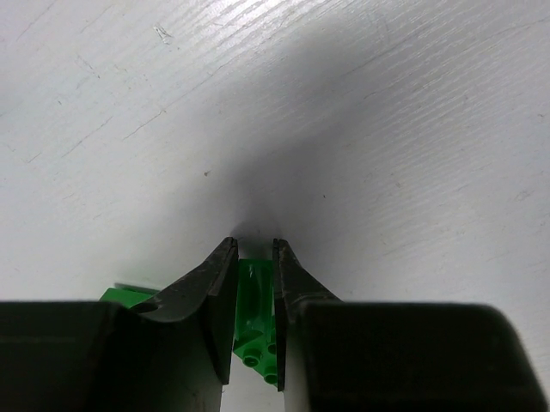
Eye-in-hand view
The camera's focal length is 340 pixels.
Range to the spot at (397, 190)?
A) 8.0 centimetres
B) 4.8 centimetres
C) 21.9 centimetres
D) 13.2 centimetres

D

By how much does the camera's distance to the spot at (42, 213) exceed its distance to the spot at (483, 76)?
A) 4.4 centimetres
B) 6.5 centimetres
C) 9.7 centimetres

A

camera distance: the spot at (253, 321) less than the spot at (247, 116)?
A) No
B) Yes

A

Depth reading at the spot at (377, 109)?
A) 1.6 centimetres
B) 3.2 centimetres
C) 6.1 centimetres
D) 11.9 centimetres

D

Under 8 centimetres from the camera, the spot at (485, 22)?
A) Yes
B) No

B

